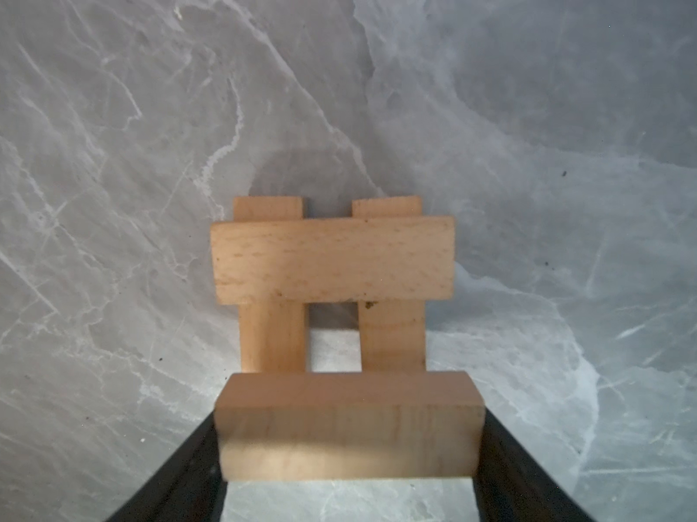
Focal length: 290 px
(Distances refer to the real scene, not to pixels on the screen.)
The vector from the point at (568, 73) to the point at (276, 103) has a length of 11.0 cm.
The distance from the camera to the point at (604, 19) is 10.3 cm.
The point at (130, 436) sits 13.6 cm from the camera.
